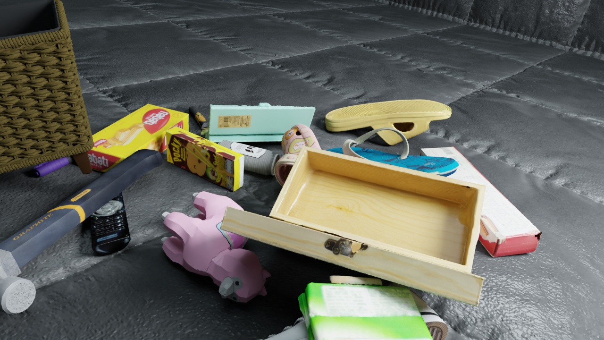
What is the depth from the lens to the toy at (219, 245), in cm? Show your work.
Opposite edges: (196, 192), (242, 302)
Real span across the view ≈ 14.9 cm
Span in pixels = √((242 − 196)² + (302 − 192)²) = 119 px
Focal length ≈ 430 px
Depth = focal length × real span / span in pixels = 430 × 14.9 / 119 = 53.8 cm
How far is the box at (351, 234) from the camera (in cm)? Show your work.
Opposite edges: (226, 210), (482, 284)
Real span across the view ≈ 31.1 cm
Span in pixels = √((482 − 226)² + (284 − 210)²) = 266 px
Depth = focal length × real span / span in pixels = 430 × 31.1 / 266 = 50.3 cm
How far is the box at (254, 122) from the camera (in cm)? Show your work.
Opposite edges: (208, 122), (311, 122)
Real span across the view ≈ 18.9 cm
Span in pixels = 311 − 208 = 103 px
Depth = focal length × real span / span in pixels = 430 × 18.9 / 103 = 78.9 cm
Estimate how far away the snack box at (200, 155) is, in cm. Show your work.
Opposite edges: (165, 142), (243, 176)
Real span across the view ≈ 14.2 cm
Span in pixels = √((243 − 165)² + (176 − 142)²) = 85 px
Depth = focal length × real span / span in pixels = 430 × 14.2 / 85 = 71.8 cm
